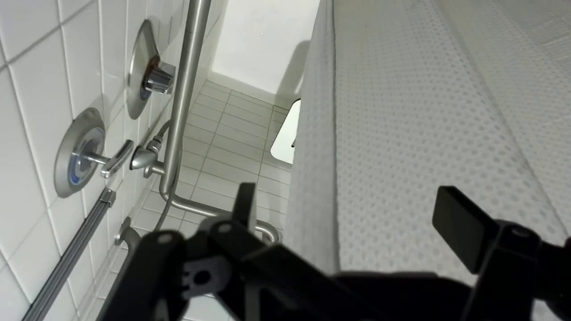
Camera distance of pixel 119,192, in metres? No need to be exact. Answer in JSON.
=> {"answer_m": 0.74}
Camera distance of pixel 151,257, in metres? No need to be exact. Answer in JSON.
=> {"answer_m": 0.10}
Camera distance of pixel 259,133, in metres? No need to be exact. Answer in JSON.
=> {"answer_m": 1.57}
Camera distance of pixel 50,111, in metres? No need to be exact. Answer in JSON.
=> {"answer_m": 0.36}
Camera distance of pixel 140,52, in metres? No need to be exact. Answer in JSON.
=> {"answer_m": 0.57}
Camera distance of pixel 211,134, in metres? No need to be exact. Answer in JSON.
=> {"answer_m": 1.44}
